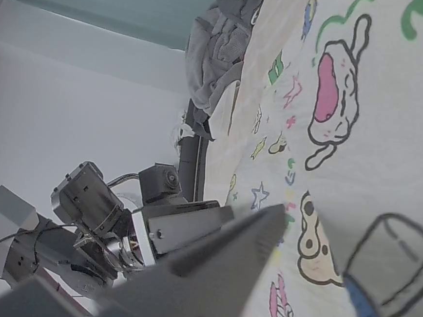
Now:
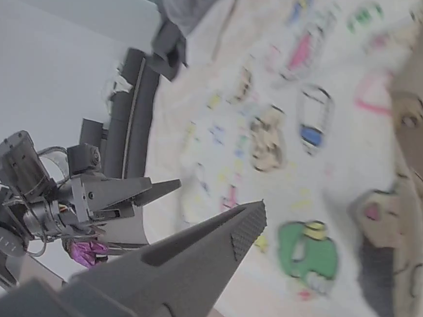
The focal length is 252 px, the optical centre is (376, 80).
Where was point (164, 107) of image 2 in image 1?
[212, 159]
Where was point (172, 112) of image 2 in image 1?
[214, 167]
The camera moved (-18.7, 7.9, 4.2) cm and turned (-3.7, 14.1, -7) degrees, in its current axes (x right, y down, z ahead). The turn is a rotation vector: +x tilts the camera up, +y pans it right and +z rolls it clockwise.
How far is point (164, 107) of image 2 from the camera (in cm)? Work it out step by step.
Same point in image 1: (212, 159)
Lens distortion: too large to triangulate
Depth by eye: about 55.2 cm
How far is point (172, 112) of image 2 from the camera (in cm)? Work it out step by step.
Same point in image 1: (214, 167)
Lens distortion: too large to triangulate
Depth by eye: about 49.0 cm
